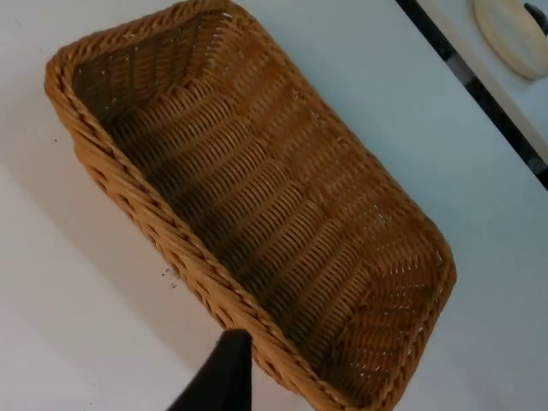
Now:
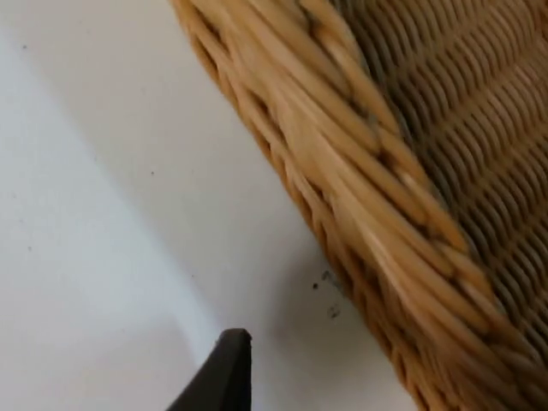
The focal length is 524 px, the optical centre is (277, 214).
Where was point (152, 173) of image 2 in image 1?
[87, 234]
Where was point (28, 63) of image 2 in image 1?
[32, 196]
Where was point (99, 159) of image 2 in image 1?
[64, 230]
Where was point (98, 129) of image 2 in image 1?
[62, 219]
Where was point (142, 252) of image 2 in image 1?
[85, 266]
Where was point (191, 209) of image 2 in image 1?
[106, 248]
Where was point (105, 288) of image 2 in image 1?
[71, 280]
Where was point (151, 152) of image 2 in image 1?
[86, 226]
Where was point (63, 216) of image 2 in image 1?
[51, 253]
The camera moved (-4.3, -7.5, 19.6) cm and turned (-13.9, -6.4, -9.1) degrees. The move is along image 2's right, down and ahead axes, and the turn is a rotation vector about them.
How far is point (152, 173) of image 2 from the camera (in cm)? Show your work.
Same point in image 1: (87, 234)
Lens distortion: small
With the camera's turn undone = (87, 234) rotated by (13.9, 6.4, 9.1) degrees = (156, 81)
Parallax in y = 81 - 173 = -92 px
Pixels from centre = 81 - 214 = -133 px
Depth = (focal length * move down - pixels from centre * move ahead) / parallax = (524 * (-7.5) - (-133) * 19.6) / (-92) = (-3930 - (-2606.8)) / (-92) = -1323.2 / (-92) = 14.4 cm
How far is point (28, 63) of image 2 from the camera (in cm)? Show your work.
Same point in image 1: (32, 196)
Lens distortion: small
With the camera's turn undone = (32, 196) rotated by (13.9, 6.4, 9.1) degrees = (107, 34)
Parallax in x = 107 - 28 = 79 px
Pixels from centre = 107 - 277 = -170 px
Depth = (focal length * move right - pixels from centre * move ahead) / parallax = (524 * (-4.3) - (-170) * 19.6) / 79 = (-2253.2 - (-3332)) / 79 = 1078.8 / 79 = 13.7 cm
